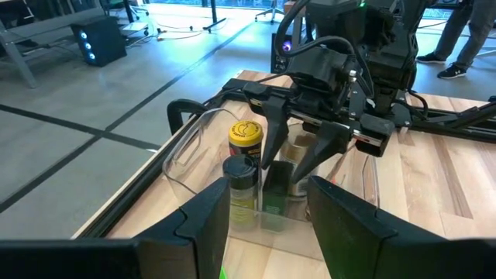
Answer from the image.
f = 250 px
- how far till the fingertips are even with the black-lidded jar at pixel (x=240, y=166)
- roughly 0.18 metres
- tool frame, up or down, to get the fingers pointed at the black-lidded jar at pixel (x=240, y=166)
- down
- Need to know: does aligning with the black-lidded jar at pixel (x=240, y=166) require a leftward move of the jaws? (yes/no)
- yes
